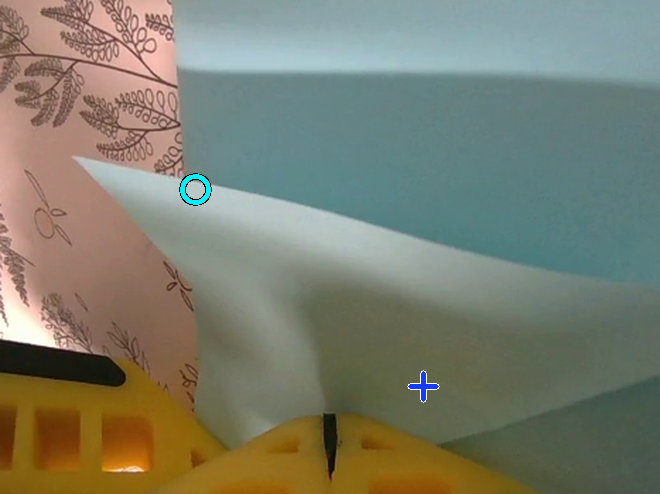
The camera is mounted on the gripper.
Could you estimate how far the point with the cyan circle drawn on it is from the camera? 8.9 centimeters
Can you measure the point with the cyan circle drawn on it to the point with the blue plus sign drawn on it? 4.7 centimeters
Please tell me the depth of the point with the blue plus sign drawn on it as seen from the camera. 7.8 centimeters
